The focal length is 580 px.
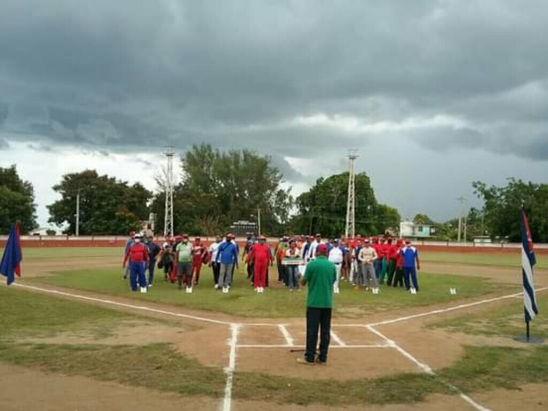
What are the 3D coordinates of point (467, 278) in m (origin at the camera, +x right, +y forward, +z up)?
(9.16, 27.56, -3.42)

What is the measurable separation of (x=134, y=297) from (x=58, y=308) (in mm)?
2987

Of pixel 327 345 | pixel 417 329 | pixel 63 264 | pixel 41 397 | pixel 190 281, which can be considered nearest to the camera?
pixel 41 397

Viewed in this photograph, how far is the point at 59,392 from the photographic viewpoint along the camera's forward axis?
7.25m

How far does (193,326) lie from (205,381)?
484 cm

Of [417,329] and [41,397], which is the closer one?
[41,397]

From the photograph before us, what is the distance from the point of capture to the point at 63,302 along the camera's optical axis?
1648 cm

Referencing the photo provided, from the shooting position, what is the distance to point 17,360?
9000mm

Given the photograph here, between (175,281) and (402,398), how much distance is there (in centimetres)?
1586

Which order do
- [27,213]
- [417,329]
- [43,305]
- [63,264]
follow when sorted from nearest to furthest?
[417,329]
[43,305]
[63,264]
[27,213]

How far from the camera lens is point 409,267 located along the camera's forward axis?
802 inches

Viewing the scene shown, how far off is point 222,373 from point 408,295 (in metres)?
12.1

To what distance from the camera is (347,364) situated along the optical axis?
8859 millimetres

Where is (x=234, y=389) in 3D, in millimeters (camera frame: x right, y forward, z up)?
(-502, 7348, -2314)

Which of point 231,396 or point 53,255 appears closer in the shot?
point 231,396

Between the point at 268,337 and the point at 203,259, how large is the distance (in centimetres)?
982

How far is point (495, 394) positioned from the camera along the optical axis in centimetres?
748

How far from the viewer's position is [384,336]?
11453 millimetres

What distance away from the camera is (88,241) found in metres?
66.1

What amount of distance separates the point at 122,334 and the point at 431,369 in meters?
5.93

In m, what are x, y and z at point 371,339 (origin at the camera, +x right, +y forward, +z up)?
(1.84, 11.05, -2.54)

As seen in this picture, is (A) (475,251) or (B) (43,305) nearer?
(B) (43,305)

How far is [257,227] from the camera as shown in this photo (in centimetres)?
7869
